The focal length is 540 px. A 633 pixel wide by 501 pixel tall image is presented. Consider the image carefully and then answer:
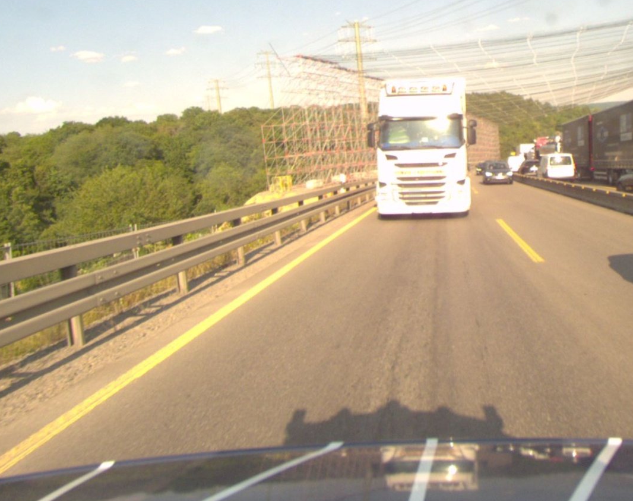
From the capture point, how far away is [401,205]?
13.6m

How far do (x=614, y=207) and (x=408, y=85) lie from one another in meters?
7.05

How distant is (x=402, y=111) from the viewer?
13.3m

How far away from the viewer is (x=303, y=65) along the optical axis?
2527 inches

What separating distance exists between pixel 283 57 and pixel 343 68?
42.5ft

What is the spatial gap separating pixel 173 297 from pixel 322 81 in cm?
6527

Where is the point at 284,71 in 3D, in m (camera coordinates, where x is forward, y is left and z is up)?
(65.53, 3.50, 21.58)

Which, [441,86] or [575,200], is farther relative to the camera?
[575,200]

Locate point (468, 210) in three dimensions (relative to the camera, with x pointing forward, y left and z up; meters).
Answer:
(17.00, -5.02, 1.23)

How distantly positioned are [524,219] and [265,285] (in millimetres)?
8507

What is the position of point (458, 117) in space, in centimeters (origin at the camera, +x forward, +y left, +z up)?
(1413, -396, 358)

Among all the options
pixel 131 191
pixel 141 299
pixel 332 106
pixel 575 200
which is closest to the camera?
pixel 141 299

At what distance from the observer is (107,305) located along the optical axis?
5.52m

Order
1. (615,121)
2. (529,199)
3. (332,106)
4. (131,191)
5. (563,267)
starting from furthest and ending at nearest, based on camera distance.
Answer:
(332,106) > (131,191) > (615,121) > (529,199) > (563,267)

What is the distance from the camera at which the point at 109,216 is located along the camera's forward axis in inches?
2267

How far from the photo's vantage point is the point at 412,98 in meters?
13.2

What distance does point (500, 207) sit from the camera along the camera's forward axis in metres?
17.2

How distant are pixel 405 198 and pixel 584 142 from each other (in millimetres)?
21741

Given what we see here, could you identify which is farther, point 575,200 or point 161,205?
point 161,205

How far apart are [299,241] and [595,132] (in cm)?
2255

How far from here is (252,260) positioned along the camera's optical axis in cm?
1056

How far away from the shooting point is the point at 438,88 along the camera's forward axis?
1562 centimetres

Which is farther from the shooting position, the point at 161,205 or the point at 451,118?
the point at 161,205
